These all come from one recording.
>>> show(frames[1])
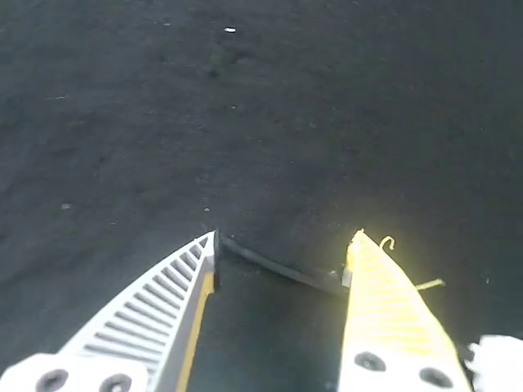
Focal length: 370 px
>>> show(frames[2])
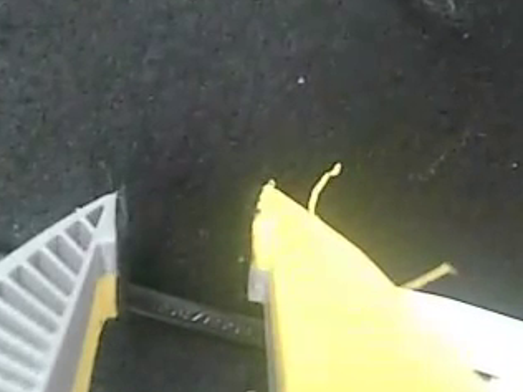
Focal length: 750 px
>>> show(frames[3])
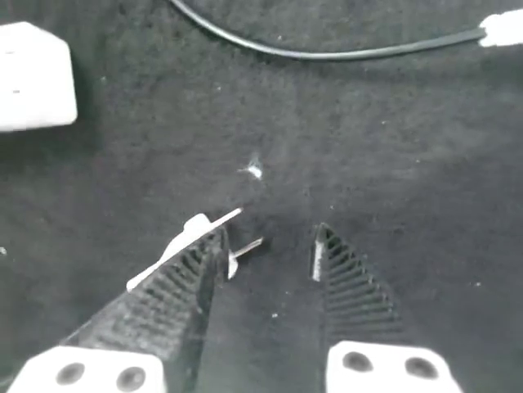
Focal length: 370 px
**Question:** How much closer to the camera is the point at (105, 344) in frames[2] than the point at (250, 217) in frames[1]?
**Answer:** 5.0 centimetres

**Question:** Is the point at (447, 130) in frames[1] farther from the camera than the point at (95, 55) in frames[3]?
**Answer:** yes

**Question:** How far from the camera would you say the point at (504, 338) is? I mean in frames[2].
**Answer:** about 13.9 centimetres

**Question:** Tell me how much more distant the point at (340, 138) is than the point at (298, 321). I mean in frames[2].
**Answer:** about 4.5 centimetres

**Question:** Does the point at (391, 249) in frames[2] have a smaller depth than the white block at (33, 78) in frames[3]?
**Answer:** no

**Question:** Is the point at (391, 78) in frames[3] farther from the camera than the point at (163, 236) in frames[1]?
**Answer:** no

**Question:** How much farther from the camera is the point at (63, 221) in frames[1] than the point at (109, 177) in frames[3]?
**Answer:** 4.1 centimetres

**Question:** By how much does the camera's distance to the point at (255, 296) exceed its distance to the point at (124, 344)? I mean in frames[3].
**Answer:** about 5.4 centimetres

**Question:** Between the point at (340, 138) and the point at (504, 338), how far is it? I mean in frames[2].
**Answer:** about 4.5 centimetres

